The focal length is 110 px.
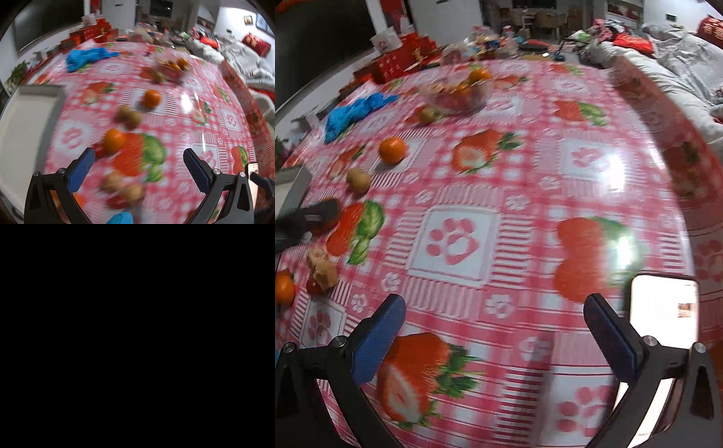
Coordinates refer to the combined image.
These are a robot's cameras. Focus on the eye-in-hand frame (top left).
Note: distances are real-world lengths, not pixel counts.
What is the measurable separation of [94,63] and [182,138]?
14.39 inches

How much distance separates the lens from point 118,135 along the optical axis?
0.149 m

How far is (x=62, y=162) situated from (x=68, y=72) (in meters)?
0.303

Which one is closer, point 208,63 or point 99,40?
point 208,63

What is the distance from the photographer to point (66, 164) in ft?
0.448

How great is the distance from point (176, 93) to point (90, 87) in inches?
8.77

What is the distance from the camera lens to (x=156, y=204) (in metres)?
0.117

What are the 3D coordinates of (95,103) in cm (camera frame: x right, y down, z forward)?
(-9.4, -3.2, 21.7)

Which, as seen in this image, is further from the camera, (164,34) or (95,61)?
(164,34)

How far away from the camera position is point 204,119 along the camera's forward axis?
0.704 ft

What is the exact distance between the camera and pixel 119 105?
0.216m

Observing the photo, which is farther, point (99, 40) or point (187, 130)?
point (99, 40)

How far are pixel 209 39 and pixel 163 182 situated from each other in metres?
2.621

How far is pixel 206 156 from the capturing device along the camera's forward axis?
0.162 metres

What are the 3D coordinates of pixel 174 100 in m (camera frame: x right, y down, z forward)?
(0.086, -0.042, 0.240)

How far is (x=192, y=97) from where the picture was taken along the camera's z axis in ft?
0.828

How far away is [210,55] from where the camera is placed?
1.098m
